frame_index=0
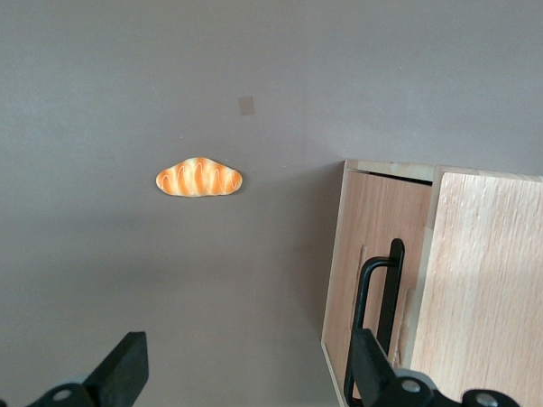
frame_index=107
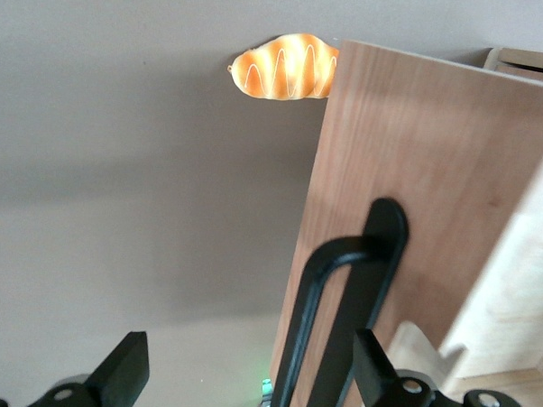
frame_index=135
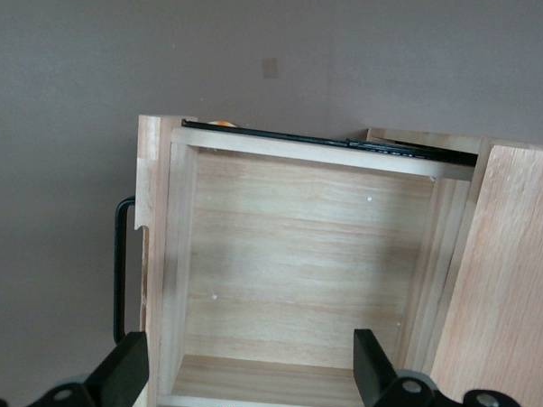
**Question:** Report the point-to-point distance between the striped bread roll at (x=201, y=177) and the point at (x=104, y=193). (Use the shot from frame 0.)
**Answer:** ~17.5 centimetres

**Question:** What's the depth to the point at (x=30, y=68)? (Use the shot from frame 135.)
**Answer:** ~54.4 centimetres

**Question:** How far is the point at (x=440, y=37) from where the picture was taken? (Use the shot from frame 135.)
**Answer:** ~54.8 centimetres

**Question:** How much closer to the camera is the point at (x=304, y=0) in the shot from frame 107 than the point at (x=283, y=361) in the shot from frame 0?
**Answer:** 30.3 centimetres

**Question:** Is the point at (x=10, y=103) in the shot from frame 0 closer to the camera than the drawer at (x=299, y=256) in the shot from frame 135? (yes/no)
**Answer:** no

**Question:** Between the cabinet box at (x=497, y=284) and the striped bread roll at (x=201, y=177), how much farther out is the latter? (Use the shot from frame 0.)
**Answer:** ~27.2 centimetres

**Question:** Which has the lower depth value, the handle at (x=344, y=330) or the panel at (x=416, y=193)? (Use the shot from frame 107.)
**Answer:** the panel

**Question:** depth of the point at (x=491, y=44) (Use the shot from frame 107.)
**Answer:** ~41.1 centimetres

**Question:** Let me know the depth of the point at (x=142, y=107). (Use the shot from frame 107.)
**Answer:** ~35.5 centimetres

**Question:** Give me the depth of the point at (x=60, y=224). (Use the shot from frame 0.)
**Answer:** ~59.4 centimetres

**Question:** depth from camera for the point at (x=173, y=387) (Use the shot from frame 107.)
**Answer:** ~57.5 centimetres

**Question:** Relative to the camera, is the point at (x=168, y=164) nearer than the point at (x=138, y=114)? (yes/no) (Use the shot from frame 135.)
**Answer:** yes

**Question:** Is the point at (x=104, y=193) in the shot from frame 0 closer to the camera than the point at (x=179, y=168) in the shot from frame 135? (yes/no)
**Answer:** no

